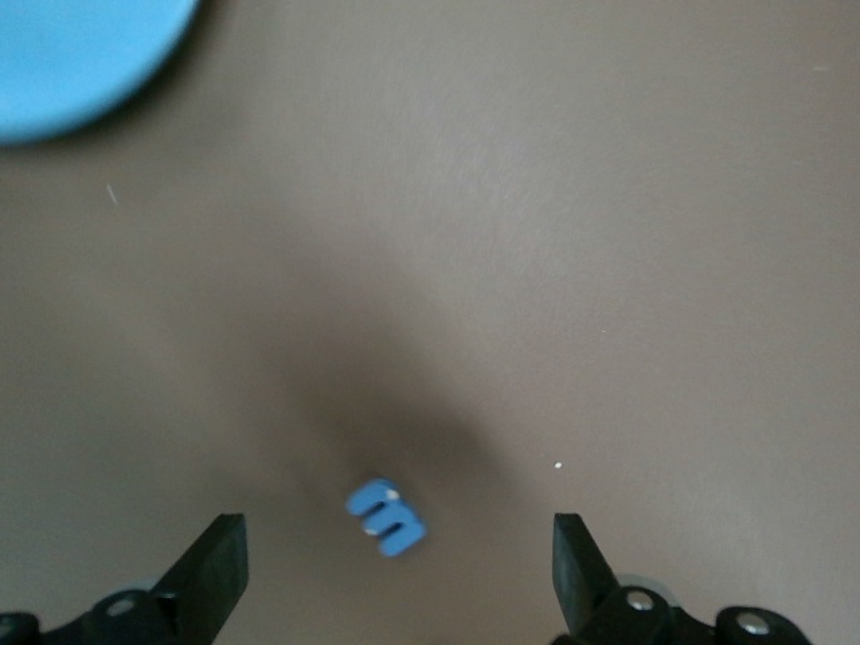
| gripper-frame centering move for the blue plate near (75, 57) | 5.4 inches left / 6.7 inches up |
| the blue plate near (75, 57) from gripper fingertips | 8.9 inches |
